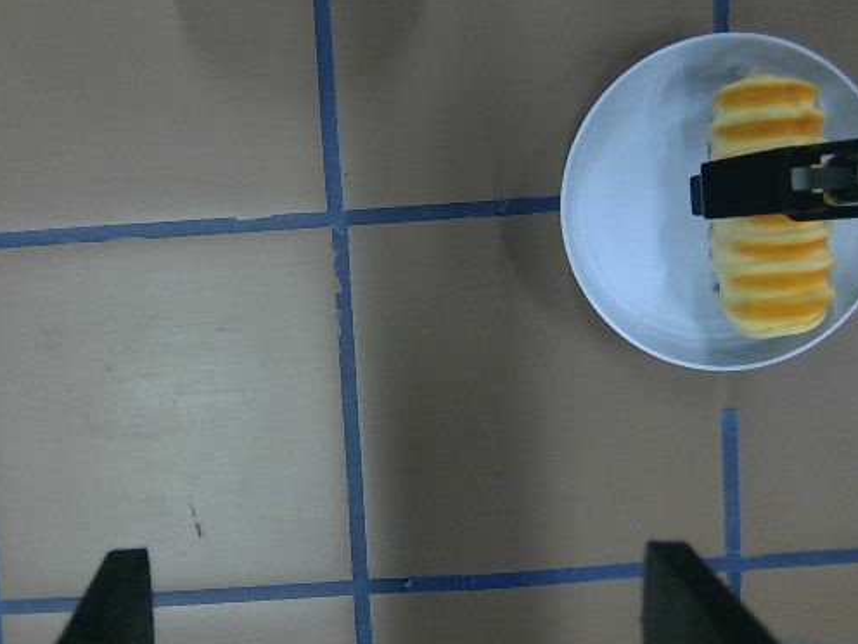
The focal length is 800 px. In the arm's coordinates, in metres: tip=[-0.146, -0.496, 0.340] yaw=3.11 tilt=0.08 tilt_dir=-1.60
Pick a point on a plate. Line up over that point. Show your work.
Plate: pixel (633, 243)
Spot straight below the gripper: (355, 346)
Offset right in the picture ≈ 0.175 m
Offset up in the picture ≈ 0.062 m
Picture right, in the arm's axes = (cos(yaw), sin(yaw)) = (cos(3.11), sin(3.11)) = (-1.000, 0.032)
Picture up, in the arm's axes = (-sin(yaw), cos(yaw)) = (-0.032, -1.000)
Move = offset right * picture right + offset up * picture up = 0.175 * (-1.000, 0.032) + 0.062 * (-0.032, -1.000) = (-0.177, -0.056) m
Goal = tip + move = (-0.146, -0.496) + (-0.177, -0.056) = (-0.323, -0.552) m
Distance to move = sqrt((-0.177)^2 + (-0.056)^2) = 0.186 m
Lined up before moving (within 0.02 m)? 0.186 >= 0.02, so no
